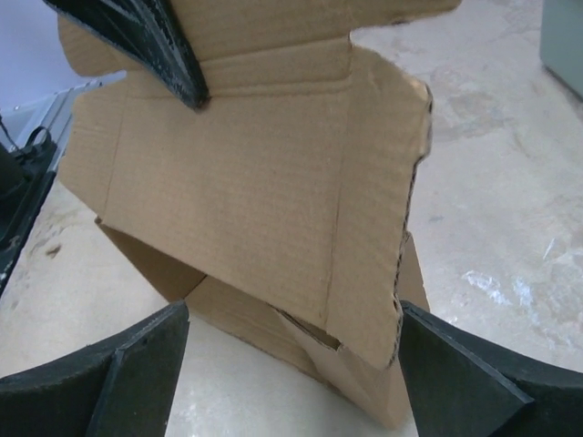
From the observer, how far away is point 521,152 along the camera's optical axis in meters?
0.322

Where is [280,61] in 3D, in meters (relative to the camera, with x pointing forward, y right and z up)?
(0.132, -0.004, 0.052)

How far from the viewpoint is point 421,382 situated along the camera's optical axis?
112 millimetres

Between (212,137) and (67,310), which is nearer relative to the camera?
(212,137)

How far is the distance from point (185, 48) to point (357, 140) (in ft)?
0.279

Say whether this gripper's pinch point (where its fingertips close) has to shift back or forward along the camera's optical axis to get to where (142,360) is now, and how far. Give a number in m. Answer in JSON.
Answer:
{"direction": "back", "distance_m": 0.048}

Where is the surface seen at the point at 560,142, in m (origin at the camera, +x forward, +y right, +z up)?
(0.320, 0.221, 0.062)

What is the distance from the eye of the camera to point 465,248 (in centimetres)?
26.9

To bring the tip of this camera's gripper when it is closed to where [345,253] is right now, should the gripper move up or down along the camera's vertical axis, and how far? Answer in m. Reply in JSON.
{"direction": "up", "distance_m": 0.018}

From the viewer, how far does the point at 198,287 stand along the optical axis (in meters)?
0.298

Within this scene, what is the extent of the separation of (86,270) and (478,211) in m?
0.324

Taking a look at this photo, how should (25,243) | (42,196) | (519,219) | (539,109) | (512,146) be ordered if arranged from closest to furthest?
1. (519,219)
2. (512,146)
3. (539,109)
4. (25,243)
5. (42,196)

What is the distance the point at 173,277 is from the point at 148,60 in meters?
0.162

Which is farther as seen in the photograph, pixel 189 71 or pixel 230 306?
pixel 230 306

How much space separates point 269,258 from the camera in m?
0.139

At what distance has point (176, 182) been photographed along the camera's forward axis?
0.179 metres

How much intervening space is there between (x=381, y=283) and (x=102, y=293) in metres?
0.284

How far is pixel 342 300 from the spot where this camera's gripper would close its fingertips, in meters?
0.037

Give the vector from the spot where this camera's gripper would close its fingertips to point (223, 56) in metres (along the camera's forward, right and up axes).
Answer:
(0.000, -0.025, 0.089)

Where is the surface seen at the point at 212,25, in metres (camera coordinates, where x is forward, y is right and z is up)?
(0.142, -0.028, 0.069)

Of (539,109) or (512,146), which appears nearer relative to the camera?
(512,146)

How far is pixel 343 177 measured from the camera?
0.382ft

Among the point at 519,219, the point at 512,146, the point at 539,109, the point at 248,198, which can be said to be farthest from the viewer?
the point at 539,109

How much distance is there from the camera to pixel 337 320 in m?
0.116

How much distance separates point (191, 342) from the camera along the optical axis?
26.6 centimetres

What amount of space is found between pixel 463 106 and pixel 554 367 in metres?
0.360

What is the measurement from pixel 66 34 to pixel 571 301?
0.326 metres
